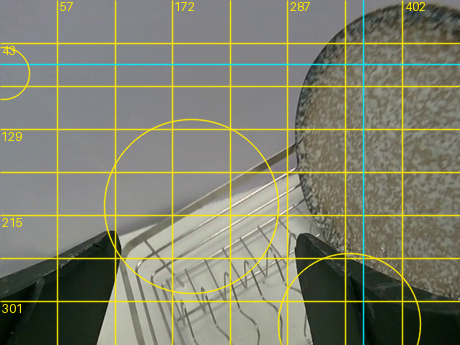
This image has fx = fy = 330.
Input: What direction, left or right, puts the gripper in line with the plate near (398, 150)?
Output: right
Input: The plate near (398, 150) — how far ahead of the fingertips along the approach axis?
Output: 14.1 centimeters
